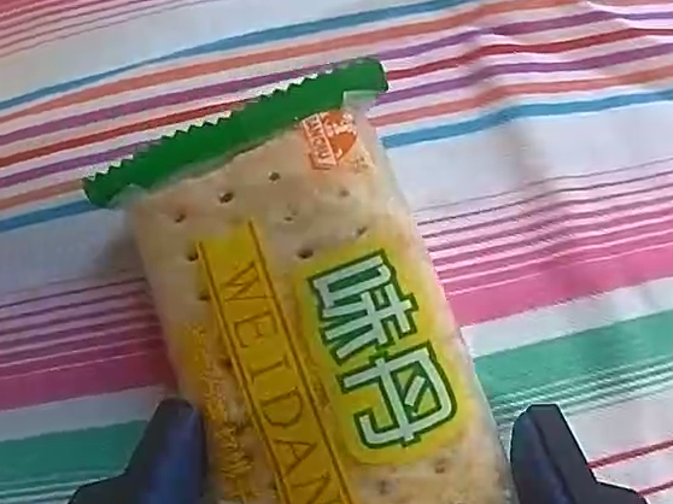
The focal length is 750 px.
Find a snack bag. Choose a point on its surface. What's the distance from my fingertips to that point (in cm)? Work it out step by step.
Where the fingertips would meet: pixel (365, 416), depth: about 12.9 cm
Snack bag: pixel (362, 486), depth: about 10.7 cm
Ahead = object depth - fingertip depth = 10.7 - 12.9 = -2.2 cm
Right of the fingertips: about -0.1 cm
Down from the fingertips: about 0.5 cm
Straight-line distance = sqrt(ahead^2 + right^2 + down^2) = sqrt((-2.2)^2 + (-0.1)^2 + 0.5^2) = 2.3 cm
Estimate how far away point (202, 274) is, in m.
0.121
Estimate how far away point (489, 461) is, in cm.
10.7
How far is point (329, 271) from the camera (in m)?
0.117
